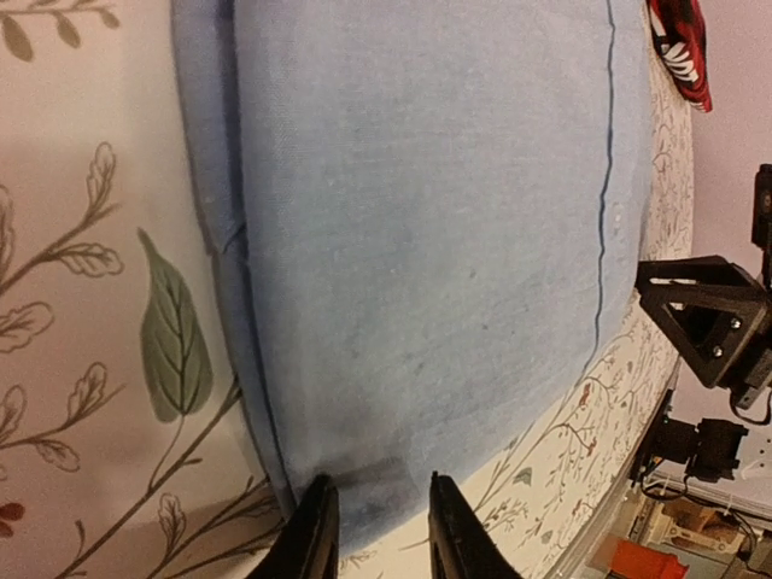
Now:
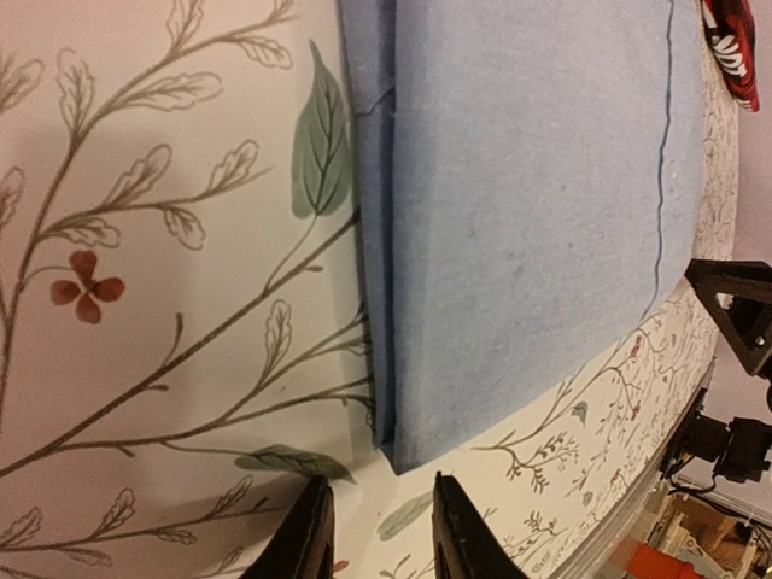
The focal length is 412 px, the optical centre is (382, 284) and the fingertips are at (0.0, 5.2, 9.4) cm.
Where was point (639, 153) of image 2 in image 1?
[575, 207]
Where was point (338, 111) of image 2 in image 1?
[185, 303]
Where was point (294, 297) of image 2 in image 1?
[179, 488]
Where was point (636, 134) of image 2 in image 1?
[570, 188]
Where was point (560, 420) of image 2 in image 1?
[500, 493]
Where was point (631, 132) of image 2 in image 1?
[564, 187]
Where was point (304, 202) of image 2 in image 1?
[168, 407]
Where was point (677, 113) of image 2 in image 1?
[620, 153]
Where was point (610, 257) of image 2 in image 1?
[538, 328]
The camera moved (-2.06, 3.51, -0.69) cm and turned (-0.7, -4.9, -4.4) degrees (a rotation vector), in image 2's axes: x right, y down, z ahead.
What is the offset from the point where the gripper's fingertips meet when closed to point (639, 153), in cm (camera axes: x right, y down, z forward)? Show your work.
In image 1: (575, 207)
Lens distortion: too large to triangulate
Estimated depth ≈ 15.4 cm
Right of the camera ≈ 11.6 cm
Down from the camera ≈ -5.9 cm
From the fingertips = (right, down, depth) − fingertips = (11.6, -5.9, 15.4) − (0.0, 5.2, 9.4) = (11.6, -11.1, 6.0) cm
Between the fingers? no
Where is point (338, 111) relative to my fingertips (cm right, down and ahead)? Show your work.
In image 1: (185, 303)
Lens distortion: noticeable, but triangulation still works here
With the camera's turn undone = (185, 303) rotated by (0.7, 4.9, 4.4) degrees = (226, 284)
Shift in y = 284 − 111 = 173 px
Pixels from centre = 284 − 284 = 0 px
Depth = (focal length × move down − pixels from centre × move ahead) ÷ shift = (412 × 3.51 − 0 × (-0.69)) ÷ 173 = (1446.12 − 0) ÷ 173 = 1446.12 ÷ 173 = 8.4 cm
Right of the camera ≈ -1.0 cm
Down from the camera ≈ -3.7 cm
From the fingertips = (right, down, depth) − fingertips = (-1.0, -3.7, 8.4) − (0.0, 5.2, 9.4) = (-1.0, -8.9, -1.0) cm
Between the fingers? no
